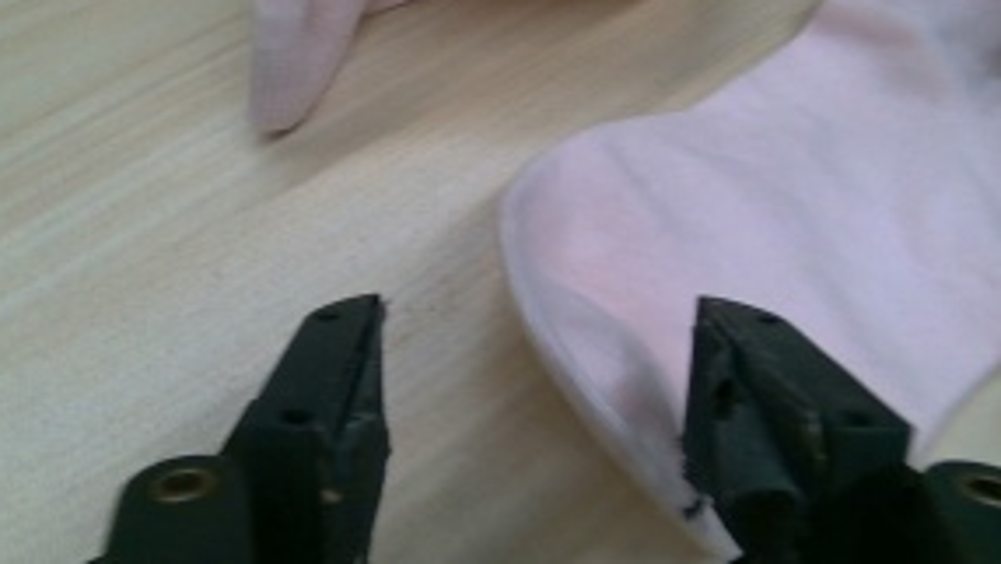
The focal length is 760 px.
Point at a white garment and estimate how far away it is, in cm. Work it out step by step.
Location: (897, 194)
Endpoints: (764, 63), (968, 389)
Size in the image = √((968 − 764)² + (389 − 63)²) = 385 px
Physical size ≈ 8.4 cm
Distance from the camera = focal length × physical size ÷ size in the image = 760 × 8.4 ÷ 385 = 16.6 cm
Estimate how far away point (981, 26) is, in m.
0.18
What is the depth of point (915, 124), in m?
0.17
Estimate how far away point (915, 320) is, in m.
0.15
